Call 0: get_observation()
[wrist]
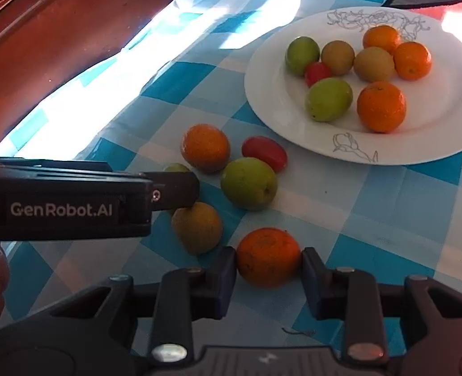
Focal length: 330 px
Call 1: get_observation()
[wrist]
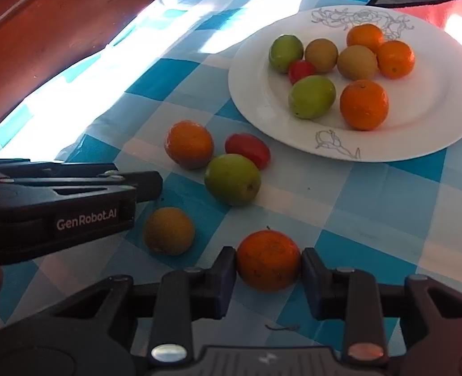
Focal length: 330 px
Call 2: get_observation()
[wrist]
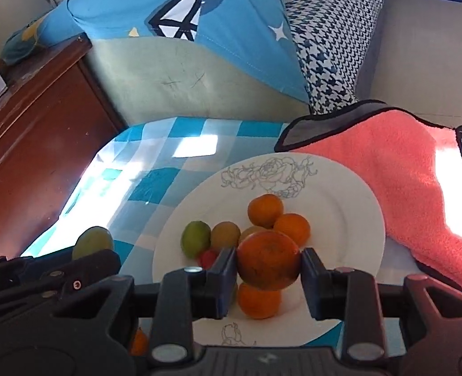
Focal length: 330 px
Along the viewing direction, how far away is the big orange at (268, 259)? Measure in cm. 13.2 cm
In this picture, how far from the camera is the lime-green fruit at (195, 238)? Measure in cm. 28.7 cm
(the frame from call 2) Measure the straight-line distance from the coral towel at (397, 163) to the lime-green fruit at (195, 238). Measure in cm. 18.6 cm
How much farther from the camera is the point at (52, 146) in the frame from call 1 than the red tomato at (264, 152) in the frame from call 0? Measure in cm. 9.5 cm
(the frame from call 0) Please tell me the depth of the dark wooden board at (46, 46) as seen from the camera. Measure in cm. 32.2 cm
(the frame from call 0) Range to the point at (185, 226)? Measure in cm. 18.2 cm
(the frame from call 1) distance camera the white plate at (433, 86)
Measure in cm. 20.8 cm
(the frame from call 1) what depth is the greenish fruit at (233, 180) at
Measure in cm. 18.5 cm
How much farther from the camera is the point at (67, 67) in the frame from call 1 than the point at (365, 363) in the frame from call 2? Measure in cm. 31.3 cm
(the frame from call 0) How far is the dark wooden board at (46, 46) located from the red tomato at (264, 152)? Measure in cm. 30.3 cm
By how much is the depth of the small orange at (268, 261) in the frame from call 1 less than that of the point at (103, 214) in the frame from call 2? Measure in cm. 27.7 cm
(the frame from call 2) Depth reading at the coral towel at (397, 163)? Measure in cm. 26.0 cm
